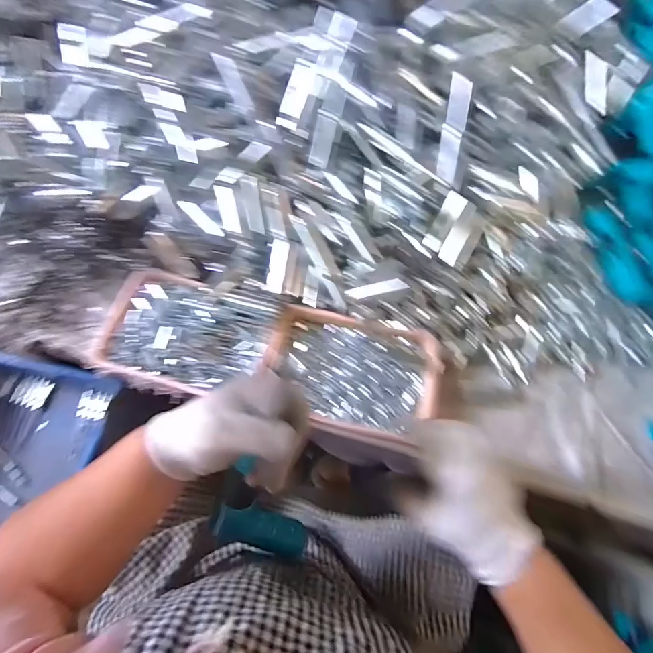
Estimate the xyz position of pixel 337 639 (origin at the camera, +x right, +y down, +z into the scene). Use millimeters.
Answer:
(8, 234, 287)

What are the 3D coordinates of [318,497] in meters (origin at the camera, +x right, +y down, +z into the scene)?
(-0.019, 0.423, 0.949)

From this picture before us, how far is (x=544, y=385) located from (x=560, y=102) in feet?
1.16

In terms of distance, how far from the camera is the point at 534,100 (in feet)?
1.49

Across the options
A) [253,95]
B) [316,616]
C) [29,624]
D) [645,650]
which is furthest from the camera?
[645,650]

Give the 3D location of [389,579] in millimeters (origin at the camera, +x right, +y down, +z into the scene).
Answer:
(84, 338, 513)

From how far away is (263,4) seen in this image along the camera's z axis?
18.10 inches

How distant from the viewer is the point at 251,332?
1.608 feet

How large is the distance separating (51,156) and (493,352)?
0.65 m

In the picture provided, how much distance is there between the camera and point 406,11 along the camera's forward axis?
45.3 centimetres

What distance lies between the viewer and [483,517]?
1.046ft

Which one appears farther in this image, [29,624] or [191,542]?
[191,542]

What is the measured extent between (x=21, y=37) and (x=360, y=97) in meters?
0.49

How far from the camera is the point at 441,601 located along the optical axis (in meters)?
0.50

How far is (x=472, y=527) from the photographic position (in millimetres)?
323

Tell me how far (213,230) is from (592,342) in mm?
519

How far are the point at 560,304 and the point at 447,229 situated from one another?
0.19m

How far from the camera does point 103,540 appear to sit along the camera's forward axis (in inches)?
11.91

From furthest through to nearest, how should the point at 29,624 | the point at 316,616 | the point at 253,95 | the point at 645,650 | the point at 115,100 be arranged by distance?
1. the point at 645,650
2. the point at 115,100
3. the point at 253,95
4. the point at 316,616
5. the point at 29,624

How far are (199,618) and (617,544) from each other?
49.1 cm

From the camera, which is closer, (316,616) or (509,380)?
(316,616)

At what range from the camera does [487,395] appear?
19.43 inches

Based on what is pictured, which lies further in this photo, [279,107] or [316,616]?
[279,107]
